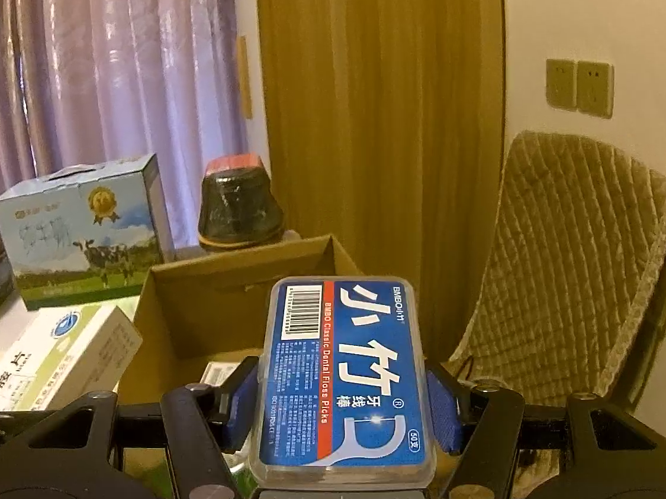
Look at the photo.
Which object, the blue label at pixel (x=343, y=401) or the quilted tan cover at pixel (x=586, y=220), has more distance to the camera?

the quilted tan cover

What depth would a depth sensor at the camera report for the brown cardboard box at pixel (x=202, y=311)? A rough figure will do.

481 millimeters

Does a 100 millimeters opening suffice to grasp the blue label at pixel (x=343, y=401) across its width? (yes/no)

yes

